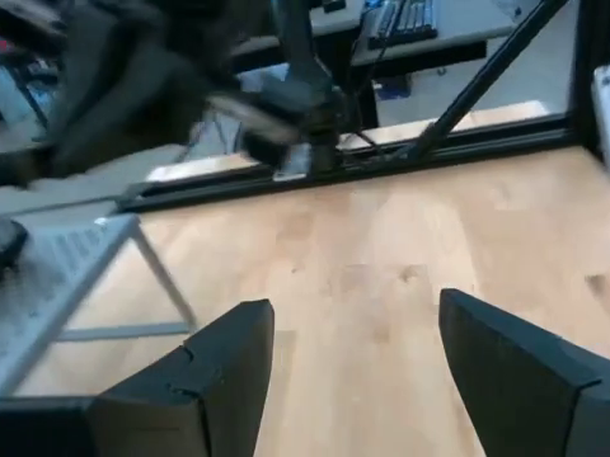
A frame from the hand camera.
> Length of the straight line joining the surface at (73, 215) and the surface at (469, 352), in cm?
It comes to 308.2 centimeters.
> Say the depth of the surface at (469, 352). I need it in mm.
Somewhere near 87 millimeters.
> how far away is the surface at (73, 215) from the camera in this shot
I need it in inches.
About 107.9 inches.
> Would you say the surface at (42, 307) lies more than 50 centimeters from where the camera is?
nope
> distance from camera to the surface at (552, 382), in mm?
Somewhere near 61 millimeters.
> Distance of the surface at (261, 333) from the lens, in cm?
It's about 8.9 centimeters away.
